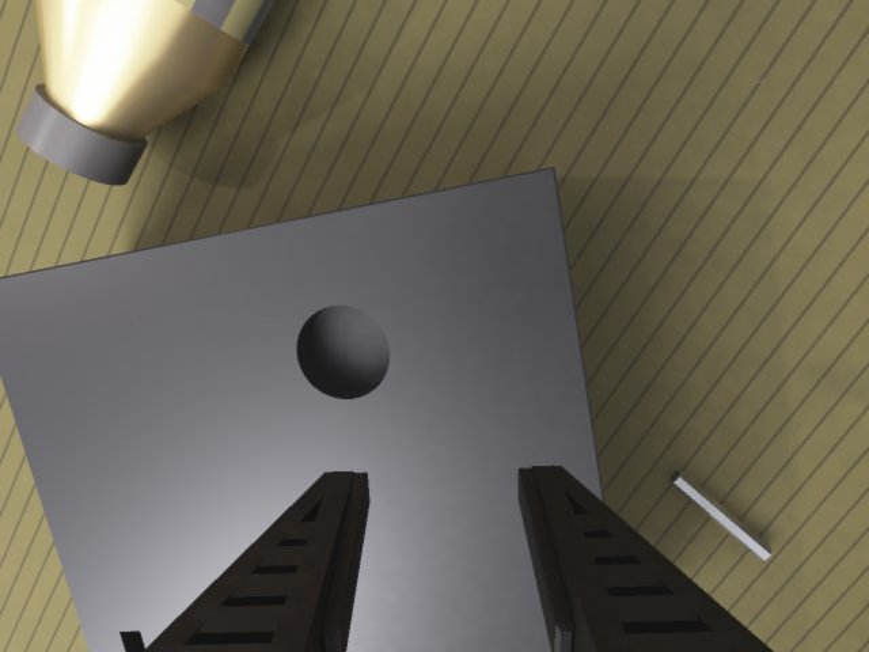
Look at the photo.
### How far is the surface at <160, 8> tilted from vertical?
48 deg.

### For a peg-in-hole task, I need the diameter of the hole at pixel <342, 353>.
22 mm.

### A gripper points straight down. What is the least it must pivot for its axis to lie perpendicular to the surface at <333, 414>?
0 deg.

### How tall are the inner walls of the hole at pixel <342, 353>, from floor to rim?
9 mm.

